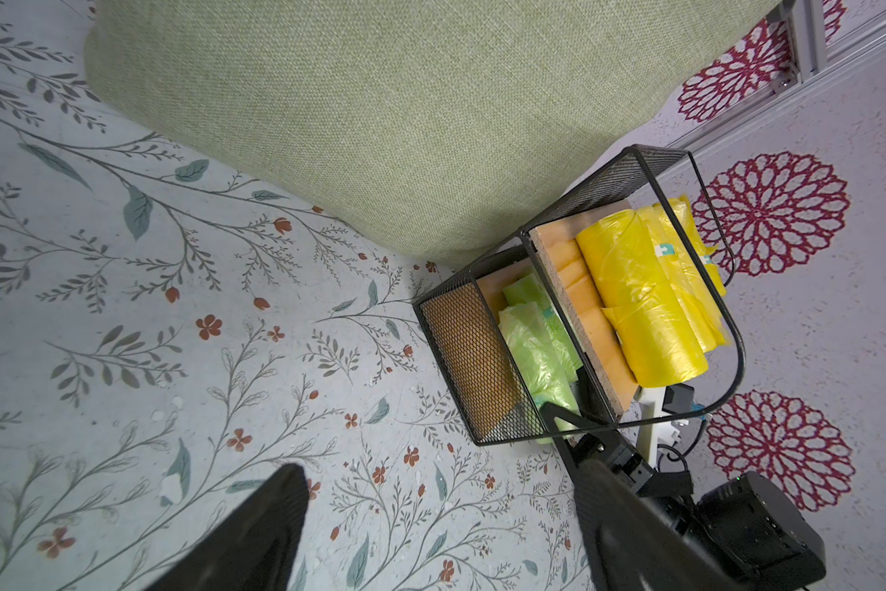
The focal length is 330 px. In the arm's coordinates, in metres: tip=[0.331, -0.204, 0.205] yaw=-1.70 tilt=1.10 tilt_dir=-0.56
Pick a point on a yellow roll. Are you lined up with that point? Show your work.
Yellow roll: at (645, 312)
Going straight down, the gripper lands at: (270, 478)
Error right in the image ≈ 0.196 m
Error up in the image ≈ 0.105 m
Image right, in the arm's axes = (cos(yaw), sin(yaw)) = (cos(-1.70), sin(-1.70)) = (-0.129, -0.992)
Image up, in the arm's axes = (-sin(yaw), cos(yaw)) = (0.992, -0.129)
Move = error right · image right + error up · image up = 0.196 · (-0.129, -0.992) + 0.105 · (0.992, -0.129) = (0.079, -0.208) m
New position = tip + move = (0.331, -0.204) + (0.079, -0.208) = (0.410, -0.412) m
Length of the move = √(0.079² + (-0.208)²) = 0.222 m
Lined up (within 0.02 m)? 0.222 ≥ 0.02, so no
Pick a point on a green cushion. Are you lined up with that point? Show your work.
Green cushion: at (431, 114)
Going straight down, the gripper lands at: (270, 478)
Error right in the image ≈ 0.012 m
Error up in the image ≈ 0.196 m
Image right, in the arm's axes = (cos(yaw), sin(yaw)) = (cos(-1.70), sin(-1.70)) = (-0.129, -0.992)
Image up, in the arm's axes = (-sin(yaw), cos(yaw)) = (0.992, -0.129)
Move = error right · image right + error up · image up = 0.012 · (-0.129, -0.992) + 0.196 · (0.992, -0.129) = (0.193, -0.037) m
New position = tip + move = (0.331, -0.204) + (0.193, -0.037) = (0.524, -0.241) m
Length of the move = √(0.193² + (-0.037)²) = 0.197 m
Lined up (within 0.02 m)? 0.197 ≥ 0.02, so no
